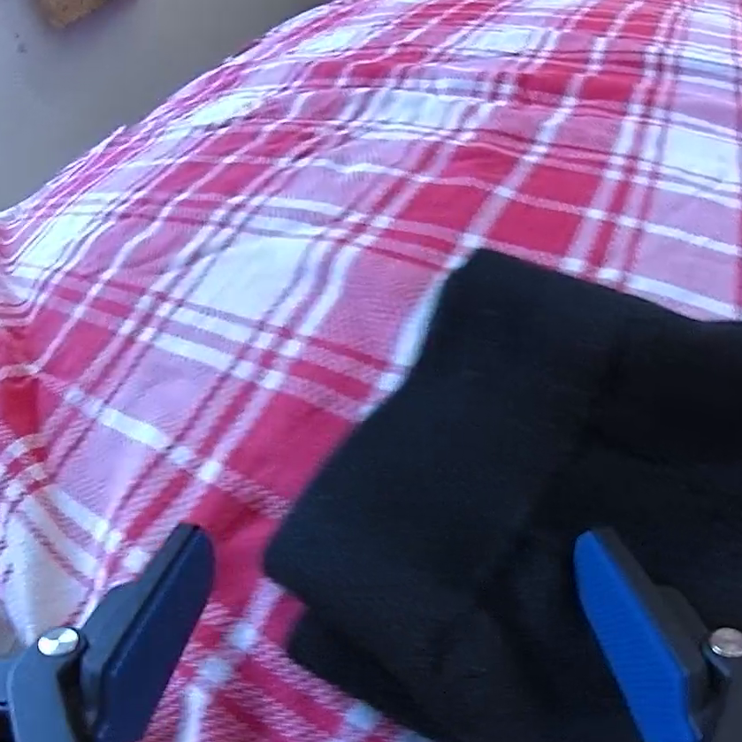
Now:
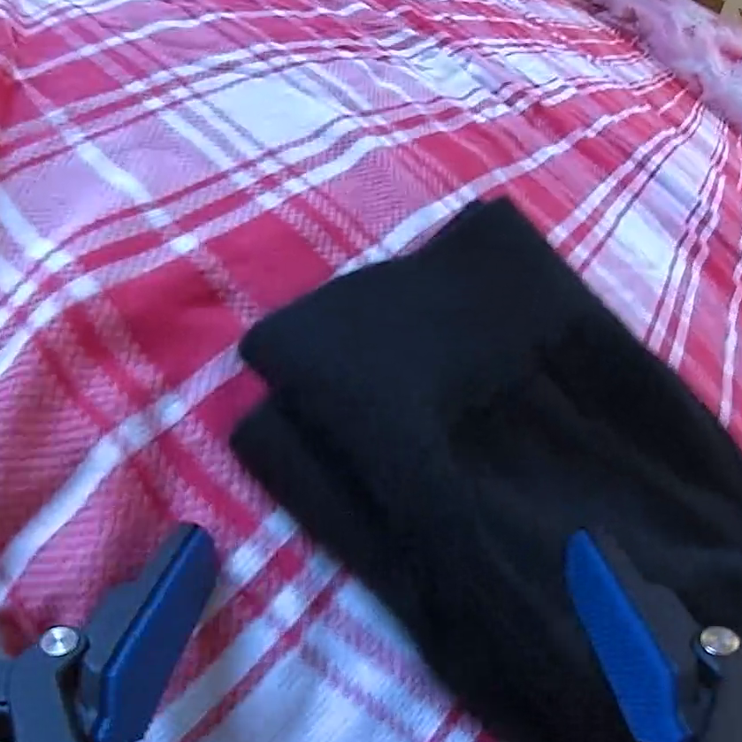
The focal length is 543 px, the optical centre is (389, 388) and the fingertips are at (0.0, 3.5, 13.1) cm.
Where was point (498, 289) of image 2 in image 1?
[499, 368]
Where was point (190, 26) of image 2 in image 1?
[154, 232]
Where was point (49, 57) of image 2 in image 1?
[52, 337]
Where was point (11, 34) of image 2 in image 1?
[11, 335]
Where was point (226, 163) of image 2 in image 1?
[224, 360]
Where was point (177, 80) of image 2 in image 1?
[158, 298]
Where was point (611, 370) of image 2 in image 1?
[679, 378]
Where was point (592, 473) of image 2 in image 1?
[690, 526]
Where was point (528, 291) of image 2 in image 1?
[526, 353]
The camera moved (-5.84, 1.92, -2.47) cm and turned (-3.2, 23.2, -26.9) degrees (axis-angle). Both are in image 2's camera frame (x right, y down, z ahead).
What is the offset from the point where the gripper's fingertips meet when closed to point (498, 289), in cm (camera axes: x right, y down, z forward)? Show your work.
In image 1: (499, 368)
Lens distortion: small
Without the rotation = (499, 368) rotated by (3.2, -23.2, 26.9) degrees = (288, 339)
Parallax in x = 288 - 498 = -210 px
Pixels from centre = 288 - 389 = -101 px
Depth = (focal length * move right - pixels from centre * move ahead) / parallax = (543 * (-5.84) - (-101) * (-2.47)) / (-210) = (-3171.12 - 249.47) / (-210) = -3420.59 / (-210) = 16.3 cm
Right of the camera = (x - centre x) * depth / focal length = (498 - 389) * 16.3 / 543 = 3.3 cm
Down from the camera = (y - centre y) * depth / focal length = (289 - 388) * 16.3 / 543 = -3.0 cm
From the fingertips = (right, down, depth) - fingertips = (3.3, -3.0, 16.3) - (0.0, 3.5, 13.1) = (3.3, -6.5, 3.2) cm
Between the fingers? no
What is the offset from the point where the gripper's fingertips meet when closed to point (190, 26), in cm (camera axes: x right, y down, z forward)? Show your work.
In image 1: (154, 232)
Lens distortion: too large to triangulate
Depth ≈ 21.9 cm
Right of the camera ≈ -10.2 cm
Down from the camera ≈ -18.5 cm
From the fingertips = (right, down, depth) - fingertips = (-10.2, -18.5, 21.9) - (0.0, 3.5, 13.1) = (-10.2, -22.0, 8.8) cm
Between the fingers? no
